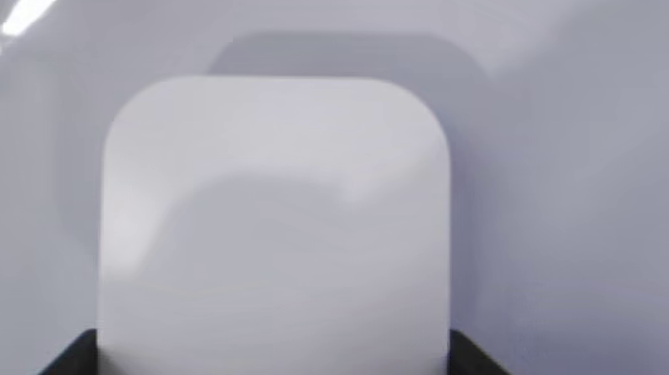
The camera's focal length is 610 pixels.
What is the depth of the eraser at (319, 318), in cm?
10.4
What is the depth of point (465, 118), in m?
0.130
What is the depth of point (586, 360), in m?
0.133
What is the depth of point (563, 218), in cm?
13.1
